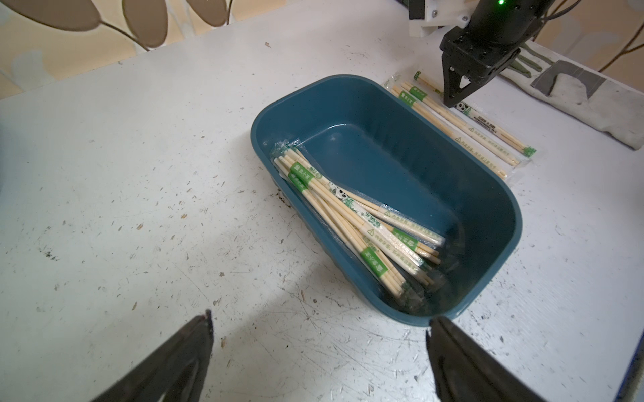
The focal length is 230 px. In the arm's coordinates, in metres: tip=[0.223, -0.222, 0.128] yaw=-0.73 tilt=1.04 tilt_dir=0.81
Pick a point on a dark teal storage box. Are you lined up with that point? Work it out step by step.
Dark teal storage box: pixel (401, 167)
Spot straight below the gripper: (317, 341)
Gap right in the picture ≈ 0.108 m
Gap up in the picture ≈ 0.178 m
Picture right, in the arm's axes = (cos(yaw), sin(yaw)) = (cos(-0.73), sin(-0.73)) = (0.745, -0.667)
Picture up, in the arm's axes = (-sin(yaw), cos(yaw)) = (0.667, 0.745)
Move = gap right × picture right + gap up × picture up = 0.108 × (0.745, -0.667) + 0.178 × (0.667, 0.745) = (0.199, 0.061) m
Target = tip + move = (0.223, -0.222) + (0.199, 0.061) = (0.422, -0.161) m
Length of the move = √(0.199² + 0.061²) = 0.208 m
Lined up (within 0.02 m)? 0.208 ≥ 0.02, so no
